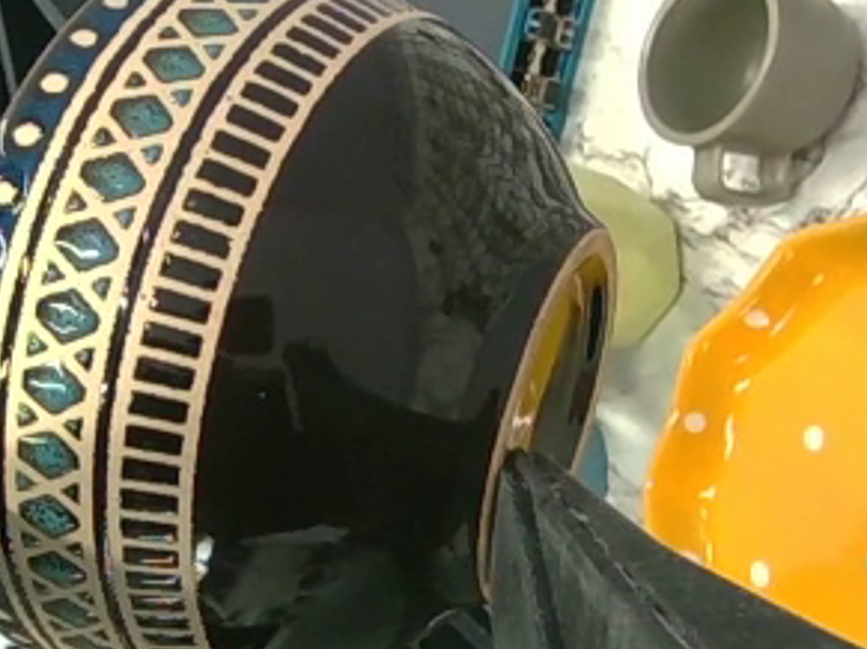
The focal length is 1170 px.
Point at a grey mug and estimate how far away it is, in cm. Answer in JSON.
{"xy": [782, 96], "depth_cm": 39.5}
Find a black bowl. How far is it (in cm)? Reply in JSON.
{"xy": [278, 275], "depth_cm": 12.5}
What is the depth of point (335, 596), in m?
0.14
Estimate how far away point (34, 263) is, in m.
0.13
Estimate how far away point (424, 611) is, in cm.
14.5
